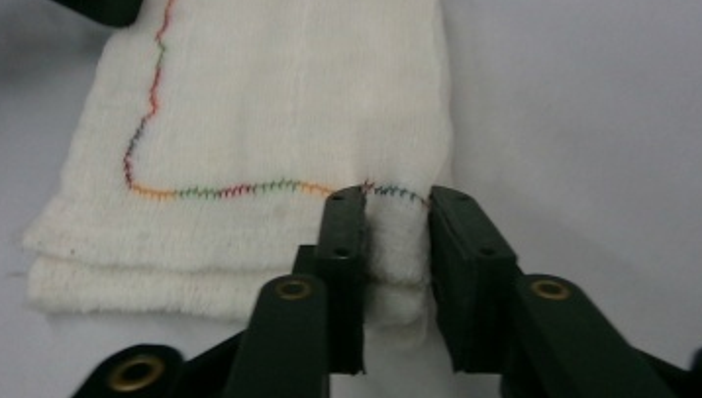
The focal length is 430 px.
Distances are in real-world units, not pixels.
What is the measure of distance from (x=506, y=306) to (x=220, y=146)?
0.328 feet

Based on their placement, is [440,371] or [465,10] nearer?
[440,371]

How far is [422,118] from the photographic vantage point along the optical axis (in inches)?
4.34

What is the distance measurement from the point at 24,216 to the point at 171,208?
0.09m

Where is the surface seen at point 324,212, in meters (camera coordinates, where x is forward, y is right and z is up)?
(0.087, -0.005, -0.003)

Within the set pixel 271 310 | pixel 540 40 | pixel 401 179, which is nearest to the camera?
pixel 271 310

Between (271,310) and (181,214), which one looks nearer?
(271,310)

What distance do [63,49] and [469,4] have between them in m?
0.19

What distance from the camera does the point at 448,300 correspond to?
80 mm

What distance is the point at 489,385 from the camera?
4.24 inches

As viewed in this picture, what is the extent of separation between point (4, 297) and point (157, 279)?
8.6 centimetres

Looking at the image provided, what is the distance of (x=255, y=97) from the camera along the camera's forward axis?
145 mm

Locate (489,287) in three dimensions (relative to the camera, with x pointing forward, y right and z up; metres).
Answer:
(0.070, 0.023, -0.015)

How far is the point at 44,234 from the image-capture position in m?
0.14

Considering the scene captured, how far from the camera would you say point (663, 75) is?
0.426ft

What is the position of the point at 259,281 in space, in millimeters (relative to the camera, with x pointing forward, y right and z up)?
(101, -22, -19)

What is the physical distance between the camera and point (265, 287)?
69 mm

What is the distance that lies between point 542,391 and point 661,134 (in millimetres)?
101

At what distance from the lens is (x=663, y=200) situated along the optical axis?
0.12m

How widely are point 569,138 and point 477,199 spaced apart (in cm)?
3.4

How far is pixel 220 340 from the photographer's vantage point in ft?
0.34

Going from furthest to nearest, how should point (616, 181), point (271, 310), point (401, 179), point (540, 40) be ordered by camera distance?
point (540, 40) → point (616, 181) → point (401, 179) → point (271, 310)
